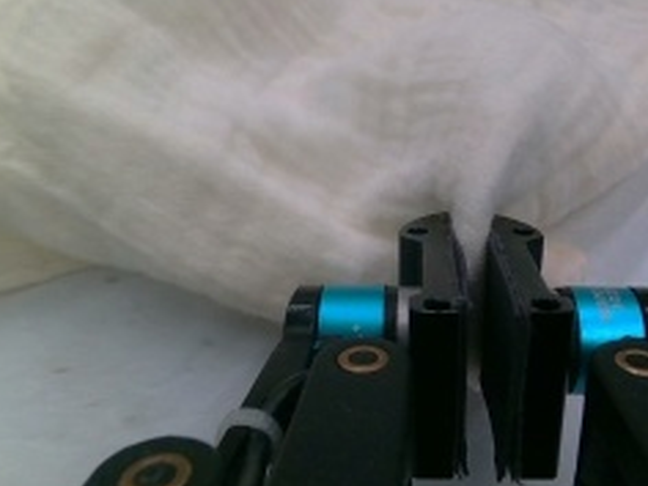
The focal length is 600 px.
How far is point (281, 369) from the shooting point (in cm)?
7.9

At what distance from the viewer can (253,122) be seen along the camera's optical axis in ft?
0.381

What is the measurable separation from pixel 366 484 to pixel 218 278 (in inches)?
2.13

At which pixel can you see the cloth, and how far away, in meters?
(278, 113), 0.118 meters

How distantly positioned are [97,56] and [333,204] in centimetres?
5.2

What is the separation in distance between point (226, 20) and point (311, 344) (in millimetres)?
82

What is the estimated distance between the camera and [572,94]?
115 mm

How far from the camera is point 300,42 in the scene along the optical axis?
0.453 ft

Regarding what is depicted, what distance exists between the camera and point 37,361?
4.79 inches

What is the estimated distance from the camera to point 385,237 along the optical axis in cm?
10.6

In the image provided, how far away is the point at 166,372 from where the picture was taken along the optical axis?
11.8 centimetres

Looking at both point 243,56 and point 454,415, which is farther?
point 243,56

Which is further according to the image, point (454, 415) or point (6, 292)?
point (6, 292)

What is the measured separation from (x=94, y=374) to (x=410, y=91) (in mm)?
82

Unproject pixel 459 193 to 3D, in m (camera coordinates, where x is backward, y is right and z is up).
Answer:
(-0.102, 0.024, 0.009)

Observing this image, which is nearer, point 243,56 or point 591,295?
point 591,295

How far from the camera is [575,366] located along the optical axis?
74 mm

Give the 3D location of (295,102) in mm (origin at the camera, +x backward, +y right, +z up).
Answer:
(-122, -5, 29)
